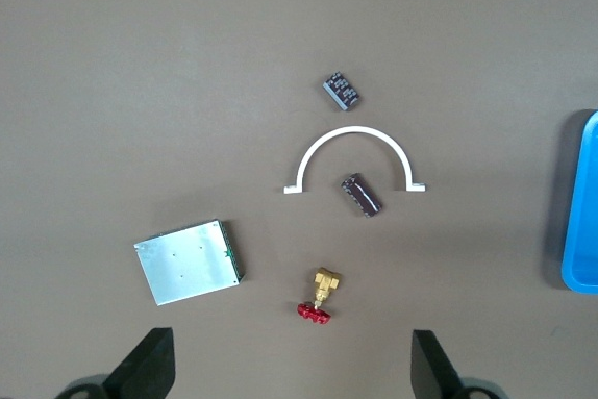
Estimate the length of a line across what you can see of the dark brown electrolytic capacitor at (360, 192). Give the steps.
Actual size ≈ 6.6 cm
Edges: (347, 177), (378, 213)
Size in pixels = √((378 − 347)² + (213 − 177)²) = 48 px
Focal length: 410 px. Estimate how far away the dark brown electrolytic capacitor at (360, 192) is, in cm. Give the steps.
Distance = focal length × actual size ÷ size in pixels = 410 × 6.6 ÷ 48 = 56.4 cm
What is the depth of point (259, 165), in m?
0.59
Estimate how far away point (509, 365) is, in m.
0.63
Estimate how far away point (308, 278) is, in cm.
61.7
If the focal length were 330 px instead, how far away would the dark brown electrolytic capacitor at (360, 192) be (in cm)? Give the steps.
Distance = focal length × actual size ÷ size in pixels = 330 × 6.6 ÷ 48 = 45.4 cm
